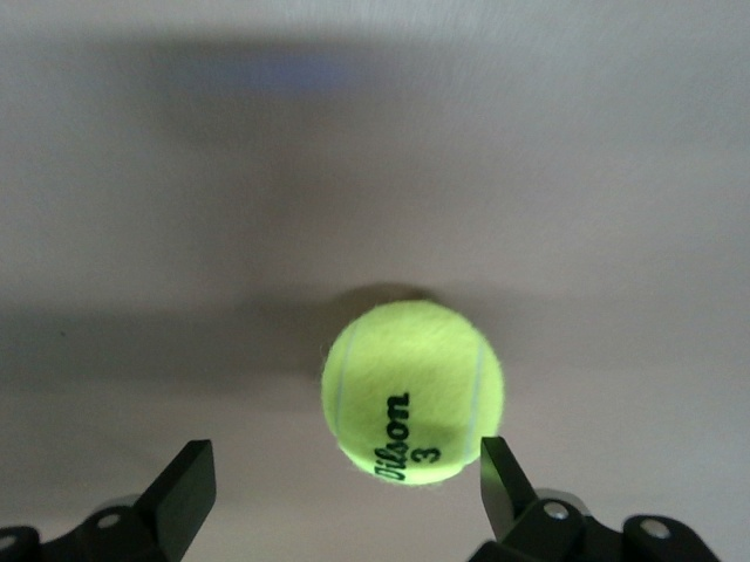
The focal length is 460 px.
Measured at the fingertips, my distance to the yellow-green tennis ball is 0.04 m.
